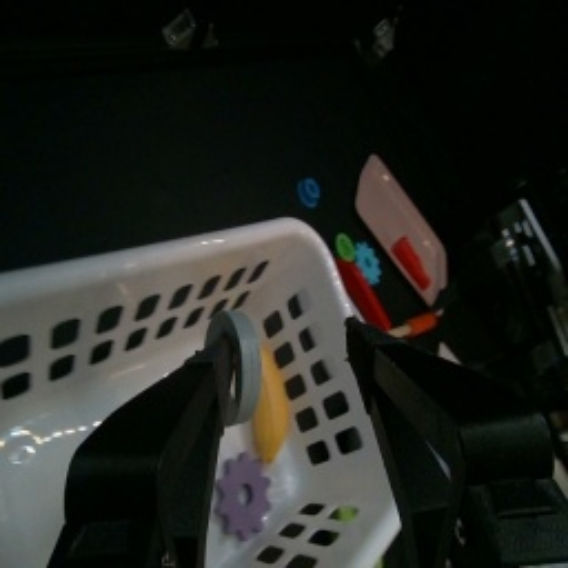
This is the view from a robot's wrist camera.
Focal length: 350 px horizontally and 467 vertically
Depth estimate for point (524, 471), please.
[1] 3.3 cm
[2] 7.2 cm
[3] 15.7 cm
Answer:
2
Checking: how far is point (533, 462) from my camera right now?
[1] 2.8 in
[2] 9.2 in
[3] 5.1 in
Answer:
1
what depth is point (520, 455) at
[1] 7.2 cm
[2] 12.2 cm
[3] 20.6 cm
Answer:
1
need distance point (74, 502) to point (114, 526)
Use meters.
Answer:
0.009 m
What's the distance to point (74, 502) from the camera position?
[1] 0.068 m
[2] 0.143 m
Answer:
1
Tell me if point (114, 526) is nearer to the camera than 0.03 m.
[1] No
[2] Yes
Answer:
1
